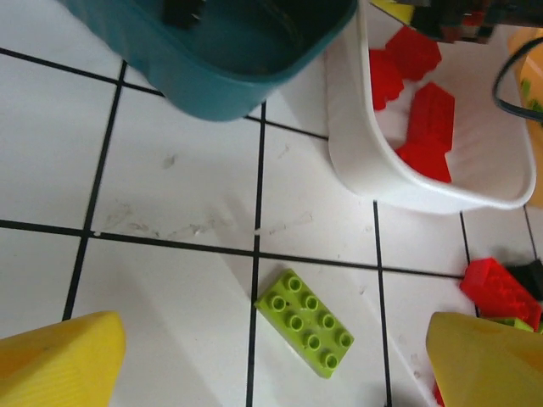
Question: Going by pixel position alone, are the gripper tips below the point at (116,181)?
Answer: Yes.

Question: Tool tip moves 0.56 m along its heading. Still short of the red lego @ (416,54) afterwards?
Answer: no

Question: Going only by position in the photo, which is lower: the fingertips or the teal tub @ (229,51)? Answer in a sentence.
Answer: In the photo, the fingertips appear lower than the teal tub @ (229,51).

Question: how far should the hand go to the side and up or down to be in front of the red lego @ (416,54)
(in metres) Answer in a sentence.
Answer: Before approaching the red lego @ (416,54), the arm must first move 0.130 m right and 0.061 m up.

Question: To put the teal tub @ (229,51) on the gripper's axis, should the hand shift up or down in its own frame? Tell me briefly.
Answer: Go up.

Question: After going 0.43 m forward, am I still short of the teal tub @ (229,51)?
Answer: no

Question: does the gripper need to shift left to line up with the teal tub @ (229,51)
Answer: yes

